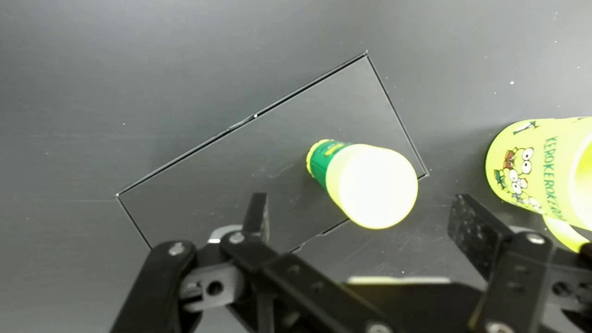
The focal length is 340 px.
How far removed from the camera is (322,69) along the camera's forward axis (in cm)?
30.8

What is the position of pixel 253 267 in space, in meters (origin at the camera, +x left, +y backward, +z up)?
(0.013, -0.097, -0.028)

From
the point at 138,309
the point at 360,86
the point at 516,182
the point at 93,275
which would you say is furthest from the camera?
the point at 93,275

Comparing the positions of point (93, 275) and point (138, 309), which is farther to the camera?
point (93, 275)

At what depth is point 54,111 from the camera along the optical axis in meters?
0.295

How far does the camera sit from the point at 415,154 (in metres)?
0.246

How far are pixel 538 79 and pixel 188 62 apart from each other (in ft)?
1.074

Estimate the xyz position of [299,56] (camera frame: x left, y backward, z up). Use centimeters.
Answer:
(-0.1, -30.5, 10.1)

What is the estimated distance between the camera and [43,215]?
305mm

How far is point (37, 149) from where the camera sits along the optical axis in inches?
11.72

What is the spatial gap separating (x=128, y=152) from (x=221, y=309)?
0.171 metres

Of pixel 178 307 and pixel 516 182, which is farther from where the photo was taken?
pixel 516 182

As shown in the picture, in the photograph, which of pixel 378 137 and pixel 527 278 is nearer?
pixel 527 278

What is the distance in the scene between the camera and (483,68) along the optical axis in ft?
1.051

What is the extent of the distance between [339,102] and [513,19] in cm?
21.0

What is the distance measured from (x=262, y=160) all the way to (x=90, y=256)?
7.97 inches

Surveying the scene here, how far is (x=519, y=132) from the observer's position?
0.300 meters

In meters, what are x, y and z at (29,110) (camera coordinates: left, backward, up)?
(0.231, -0.293, 0.050)

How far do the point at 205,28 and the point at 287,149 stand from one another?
0.470ft

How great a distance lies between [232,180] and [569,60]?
33.7 cm

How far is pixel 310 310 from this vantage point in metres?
0.078

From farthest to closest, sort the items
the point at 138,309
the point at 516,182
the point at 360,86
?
1. the point at 516,182
2. the point at 360,86
3. the point at 138,309

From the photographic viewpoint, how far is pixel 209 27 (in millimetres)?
296
